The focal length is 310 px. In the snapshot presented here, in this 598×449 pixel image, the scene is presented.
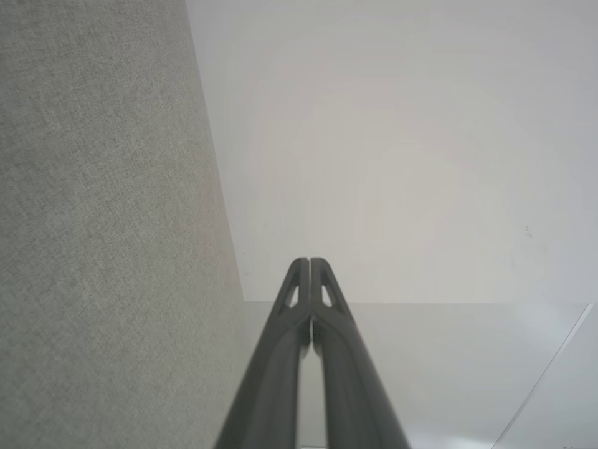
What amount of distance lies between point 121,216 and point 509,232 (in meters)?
0.777

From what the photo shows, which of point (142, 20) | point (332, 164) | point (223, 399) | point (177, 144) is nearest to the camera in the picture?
point (142, 20)

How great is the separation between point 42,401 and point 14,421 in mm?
14

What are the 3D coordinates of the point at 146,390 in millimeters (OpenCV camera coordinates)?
(-118, 128, 242)

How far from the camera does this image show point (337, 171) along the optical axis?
640 millimetres

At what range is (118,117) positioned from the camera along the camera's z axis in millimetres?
207

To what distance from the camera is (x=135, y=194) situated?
0.738 ft

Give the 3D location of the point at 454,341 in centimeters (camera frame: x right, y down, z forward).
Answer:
(46.7, 35.2, 90.2)

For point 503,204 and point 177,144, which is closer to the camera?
point 177,144

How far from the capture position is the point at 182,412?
305 millimetres

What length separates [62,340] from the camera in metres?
0.165

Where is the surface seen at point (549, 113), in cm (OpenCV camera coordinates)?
(45.4, -20.1, 51.7)

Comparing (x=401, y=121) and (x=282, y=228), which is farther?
(x=282, y=228)

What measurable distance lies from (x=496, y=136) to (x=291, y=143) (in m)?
0.401

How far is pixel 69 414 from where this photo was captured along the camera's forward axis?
17.1 cm

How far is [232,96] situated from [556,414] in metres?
1.499

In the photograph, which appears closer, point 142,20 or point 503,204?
point 142,20

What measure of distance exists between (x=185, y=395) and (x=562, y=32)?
2.406 feet

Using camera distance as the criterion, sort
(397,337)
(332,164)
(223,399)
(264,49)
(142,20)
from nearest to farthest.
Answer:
(142,20)
(223,399)
(264,49)
(332,164)
(397,337)

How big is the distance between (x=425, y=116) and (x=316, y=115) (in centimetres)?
20.8

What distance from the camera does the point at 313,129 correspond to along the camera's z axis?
23.44 inches

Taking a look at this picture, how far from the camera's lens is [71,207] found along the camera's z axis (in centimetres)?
16.9

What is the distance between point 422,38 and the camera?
49.8 centimetres
